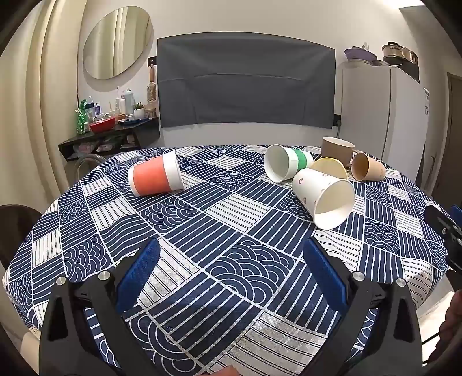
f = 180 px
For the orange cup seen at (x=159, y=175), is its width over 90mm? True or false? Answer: False.
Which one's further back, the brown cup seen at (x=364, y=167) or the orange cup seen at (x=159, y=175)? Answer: The brown cup, by depth.
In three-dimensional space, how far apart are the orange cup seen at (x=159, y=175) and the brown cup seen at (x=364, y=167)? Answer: Approximately 0.466m.
